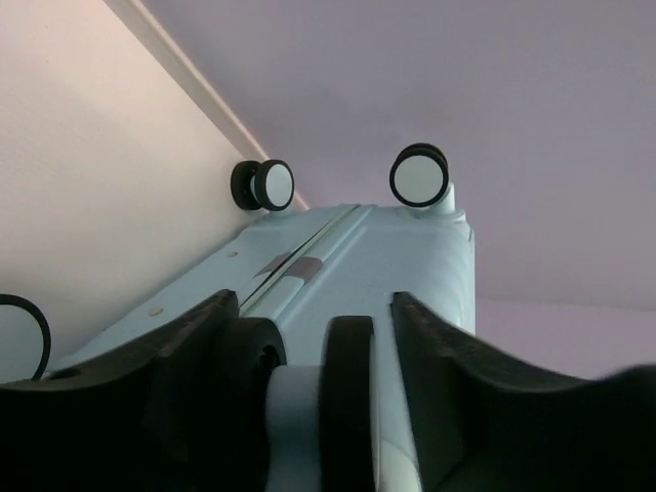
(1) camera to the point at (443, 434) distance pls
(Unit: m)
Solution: The point at (443, 434) sits 0.087m from the camera.
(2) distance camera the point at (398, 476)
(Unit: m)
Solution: From the lens, the point at (398, 476) is about 0.153m away.
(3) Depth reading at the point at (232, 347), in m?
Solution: Along the camera's viewing axis, the point at (232, 347) is 0.107m out.
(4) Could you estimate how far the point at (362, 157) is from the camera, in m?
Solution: Judging by eye, the point at (362, 157) is 0.470m from the camera.
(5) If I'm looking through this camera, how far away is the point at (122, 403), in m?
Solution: Judging by eye, the point at (122, 403) is 0.068m from the camera.
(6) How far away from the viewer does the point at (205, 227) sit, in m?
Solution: Along the camera's viewing axis, the point at (205, 227) is 0.375m out.
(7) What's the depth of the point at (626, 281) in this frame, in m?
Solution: Measured from the camera, the point at (626, 281) is 0.677m away.
